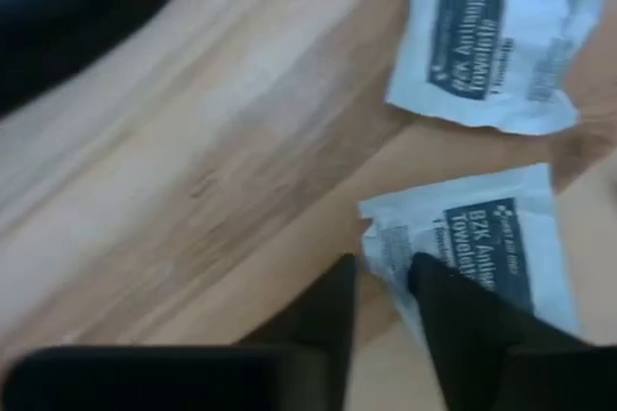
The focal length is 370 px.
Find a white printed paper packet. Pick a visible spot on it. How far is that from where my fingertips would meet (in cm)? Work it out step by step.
Where the fingertips would meet: pixel (389, 273), depth: about 11.0 cm
White printed paper packet: pixel (488, 50), depth: about 8.6 cm
Ahead = object depth - fingertip depth = 8.6 - 11.0 = -2.4 cm
Right of the fingertips: about 2.1 cm
Down from the fingertips: about -5.6 cm
Distance = sqrt(ahead^2 + right^2 + down^2) = sqrt((-2.4)^2 + 2.1^2 + (-5.6)^2) = 6.4 cm
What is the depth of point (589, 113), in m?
0.09
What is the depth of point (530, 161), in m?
0.09
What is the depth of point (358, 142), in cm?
9.2
